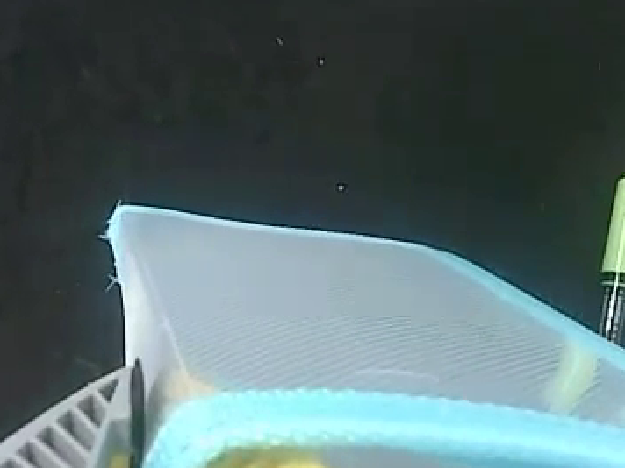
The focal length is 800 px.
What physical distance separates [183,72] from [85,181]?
59 mm

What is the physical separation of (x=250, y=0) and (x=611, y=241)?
173 mm

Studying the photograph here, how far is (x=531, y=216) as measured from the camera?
1.099 feet

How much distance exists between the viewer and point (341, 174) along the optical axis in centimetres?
32.2

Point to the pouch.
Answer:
[383,340]

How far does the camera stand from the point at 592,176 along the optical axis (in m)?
0.34

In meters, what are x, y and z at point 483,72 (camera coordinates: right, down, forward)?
(0.069, -0.066, 0.342)

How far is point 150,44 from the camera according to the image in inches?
12.48

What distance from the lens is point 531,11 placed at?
35.1 cm

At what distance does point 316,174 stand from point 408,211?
39mm

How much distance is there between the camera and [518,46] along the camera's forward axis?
0.35 m

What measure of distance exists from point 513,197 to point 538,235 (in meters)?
0.02

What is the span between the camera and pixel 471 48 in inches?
13.50

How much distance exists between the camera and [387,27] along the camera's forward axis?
1.107 ft

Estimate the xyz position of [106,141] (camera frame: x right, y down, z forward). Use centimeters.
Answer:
(-8.0, -3.6, 30.6)
